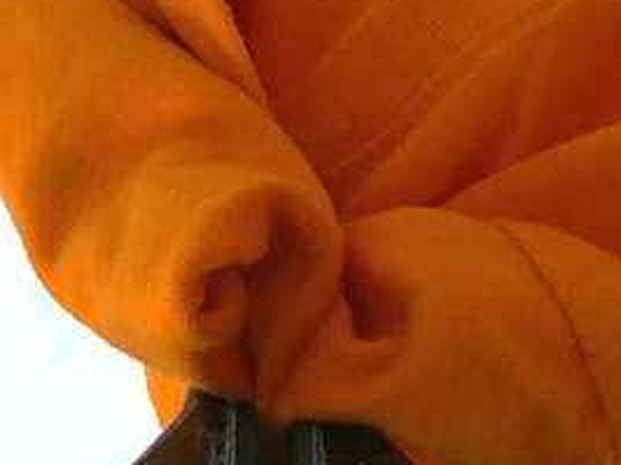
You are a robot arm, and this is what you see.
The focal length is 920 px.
camera to the spot at [440, 377] distance pls
Roughly is fine. Tell me briefly. Answer: 11 cm, roughly.
Please tell me the depth of the spot at [351, 447] as seen from the camera. Roughly is fine. Tell me briefly. Answer: Looks like 10 cm.
From the camera, how far is the spot at [521, 328]? Roughly is fine. Tell me briefly. Answer: Close to 11 cm.
Need depth of the spot at [332, 449] from the camera. Roughly is fine. Tell me briefly. Answer: 10 cm.
